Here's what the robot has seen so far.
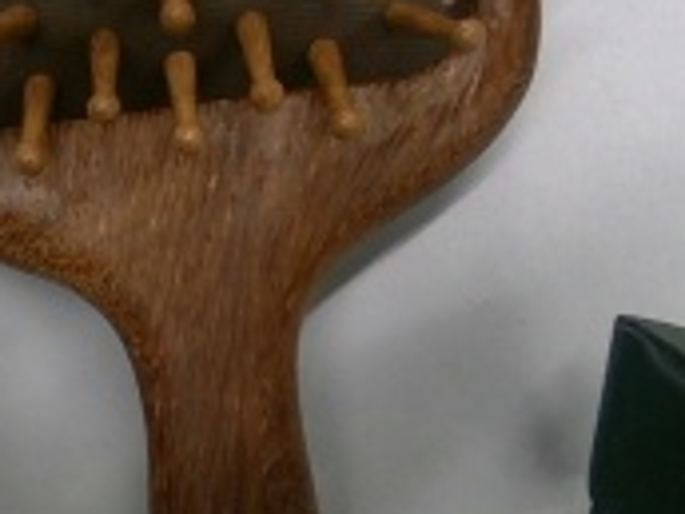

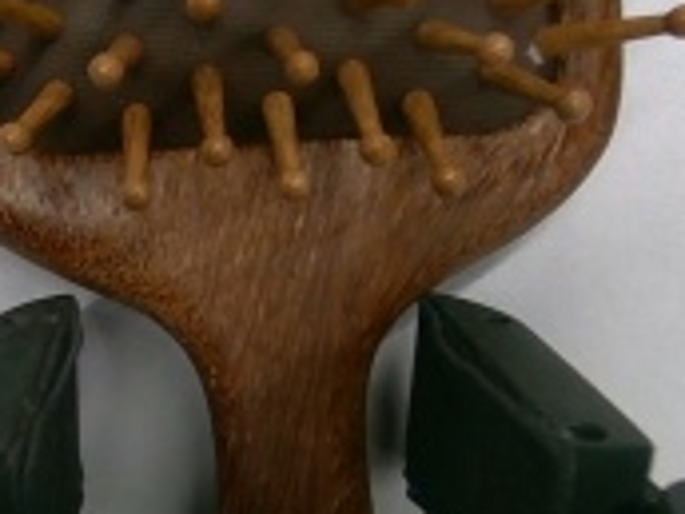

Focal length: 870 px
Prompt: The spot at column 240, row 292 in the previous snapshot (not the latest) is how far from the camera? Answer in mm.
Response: Roughly 95mm.

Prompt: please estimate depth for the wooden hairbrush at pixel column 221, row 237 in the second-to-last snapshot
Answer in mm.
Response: It's 95mm away.

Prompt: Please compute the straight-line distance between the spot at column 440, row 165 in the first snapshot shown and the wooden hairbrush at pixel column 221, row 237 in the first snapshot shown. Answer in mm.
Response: It's about 25mm.

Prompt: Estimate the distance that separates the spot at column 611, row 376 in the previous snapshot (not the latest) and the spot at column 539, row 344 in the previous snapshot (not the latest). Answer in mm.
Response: Close to 24mm.

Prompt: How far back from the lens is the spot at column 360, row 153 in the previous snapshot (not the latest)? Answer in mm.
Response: 98mm.

